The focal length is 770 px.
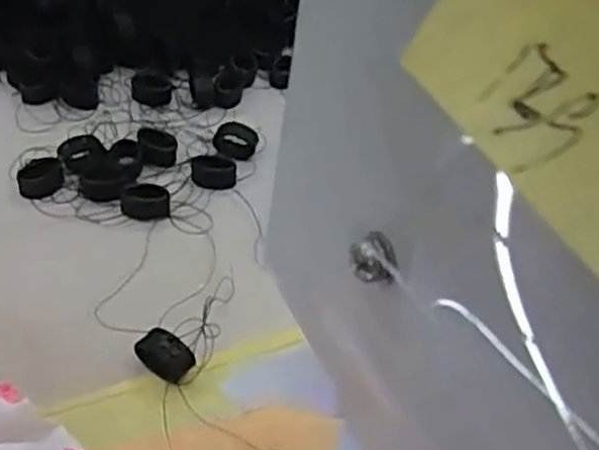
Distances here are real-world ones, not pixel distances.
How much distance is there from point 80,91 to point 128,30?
4.6 centimetres

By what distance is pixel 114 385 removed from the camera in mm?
266

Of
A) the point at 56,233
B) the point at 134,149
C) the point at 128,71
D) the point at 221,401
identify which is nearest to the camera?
the point at 221,401

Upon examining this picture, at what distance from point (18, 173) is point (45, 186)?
0.01 metres

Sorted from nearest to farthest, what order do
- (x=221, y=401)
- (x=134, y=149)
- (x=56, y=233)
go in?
(x=221, y=401), (x=56, y=233), (x=134, y=149)

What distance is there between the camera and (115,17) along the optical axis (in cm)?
40.0

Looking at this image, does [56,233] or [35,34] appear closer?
[56,233]

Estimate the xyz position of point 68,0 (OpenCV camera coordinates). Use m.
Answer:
(-0.119, -0.115, 0.388)

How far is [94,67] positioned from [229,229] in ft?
0.41

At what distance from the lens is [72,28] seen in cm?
38.6

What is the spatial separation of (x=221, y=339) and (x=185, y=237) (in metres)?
0.06

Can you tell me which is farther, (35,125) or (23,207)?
(35,125)

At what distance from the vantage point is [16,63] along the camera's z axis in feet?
1.26

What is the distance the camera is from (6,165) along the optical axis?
334 millimetres

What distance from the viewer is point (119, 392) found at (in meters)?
0.27

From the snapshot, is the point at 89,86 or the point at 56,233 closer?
the point at 56,233

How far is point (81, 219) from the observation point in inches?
12.64

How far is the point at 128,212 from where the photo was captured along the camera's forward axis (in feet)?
1.06

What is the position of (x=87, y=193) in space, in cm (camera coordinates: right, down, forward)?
(-9.3, -1.4, 33.2)

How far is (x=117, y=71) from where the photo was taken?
39.2 cm

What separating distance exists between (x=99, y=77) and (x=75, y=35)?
0.95 inches

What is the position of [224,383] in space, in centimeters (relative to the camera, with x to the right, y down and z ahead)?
(-2.7, 5.7, 27.7)

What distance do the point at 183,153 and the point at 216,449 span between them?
0.15 meters
